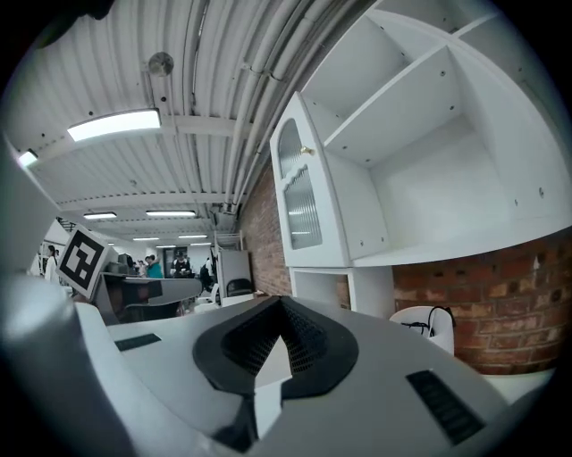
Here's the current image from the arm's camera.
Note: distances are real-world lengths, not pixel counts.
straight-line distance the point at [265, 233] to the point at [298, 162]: 4 feet
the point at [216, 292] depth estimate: 8 feet
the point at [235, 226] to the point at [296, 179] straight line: 12 feet
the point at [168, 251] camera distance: 11 feet
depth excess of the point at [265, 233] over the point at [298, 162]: 4 feet
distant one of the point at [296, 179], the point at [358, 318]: the point at [296, 179]
